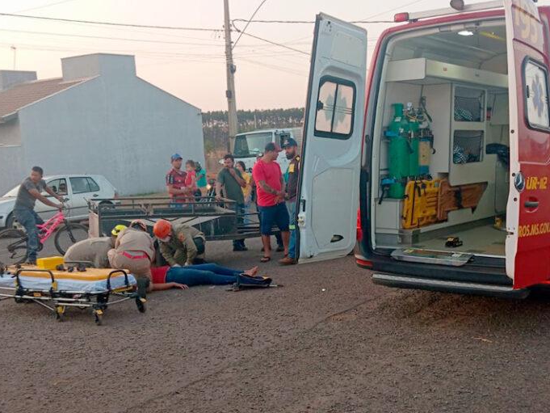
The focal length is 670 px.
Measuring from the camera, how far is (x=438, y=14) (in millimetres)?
6430

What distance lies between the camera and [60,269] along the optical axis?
7.61 m

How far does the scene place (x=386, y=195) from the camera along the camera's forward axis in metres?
7.37

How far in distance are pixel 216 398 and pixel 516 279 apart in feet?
8.50

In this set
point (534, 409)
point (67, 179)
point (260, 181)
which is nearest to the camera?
point (534, 409)

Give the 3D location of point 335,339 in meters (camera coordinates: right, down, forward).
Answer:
(0.55, 1.22, 6.08)

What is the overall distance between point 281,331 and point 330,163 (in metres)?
1.71

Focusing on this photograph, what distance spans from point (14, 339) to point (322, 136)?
12.1 feet

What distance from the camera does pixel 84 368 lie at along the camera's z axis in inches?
223

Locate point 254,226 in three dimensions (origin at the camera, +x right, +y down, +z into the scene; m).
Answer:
(-0.33, 0.33, 11.07)

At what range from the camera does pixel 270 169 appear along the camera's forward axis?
10258 millimetres

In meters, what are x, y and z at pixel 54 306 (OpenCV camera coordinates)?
(-2.49, 1.13, 7.55)

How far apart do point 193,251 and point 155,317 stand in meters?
1.98

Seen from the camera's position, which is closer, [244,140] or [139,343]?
[139,343]

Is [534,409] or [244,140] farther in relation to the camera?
[244,140]

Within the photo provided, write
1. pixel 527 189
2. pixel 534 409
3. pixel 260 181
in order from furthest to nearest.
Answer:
pixel 260 181 → pixel 527 189 → pixel 534 409

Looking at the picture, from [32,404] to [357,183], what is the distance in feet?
11.9

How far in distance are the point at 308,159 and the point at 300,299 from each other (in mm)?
1992

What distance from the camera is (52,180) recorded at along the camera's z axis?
1665cm

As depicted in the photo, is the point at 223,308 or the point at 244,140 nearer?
the point at 223,308

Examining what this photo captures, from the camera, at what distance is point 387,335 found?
20.2 feet

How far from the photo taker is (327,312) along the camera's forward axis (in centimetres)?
707

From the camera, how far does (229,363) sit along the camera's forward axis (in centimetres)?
558
